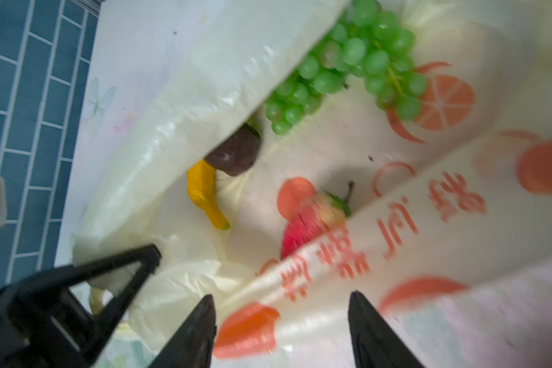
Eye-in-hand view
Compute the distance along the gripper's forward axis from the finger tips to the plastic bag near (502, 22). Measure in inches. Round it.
6 inches
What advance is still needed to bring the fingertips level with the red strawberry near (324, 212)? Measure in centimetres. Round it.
8 centimetres
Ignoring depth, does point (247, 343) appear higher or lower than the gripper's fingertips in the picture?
lower
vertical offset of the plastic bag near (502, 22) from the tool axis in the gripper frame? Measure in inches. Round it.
up by 4 inches
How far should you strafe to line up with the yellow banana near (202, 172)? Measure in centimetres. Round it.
left by 8 centimetres
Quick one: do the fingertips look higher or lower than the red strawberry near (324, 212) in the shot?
lower
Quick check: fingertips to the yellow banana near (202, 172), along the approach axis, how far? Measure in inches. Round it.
6 inches
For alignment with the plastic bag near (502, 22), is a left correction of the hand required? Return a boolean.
false
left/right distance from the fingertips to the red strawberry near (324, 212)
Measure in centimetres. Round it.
right by 3 centimetres
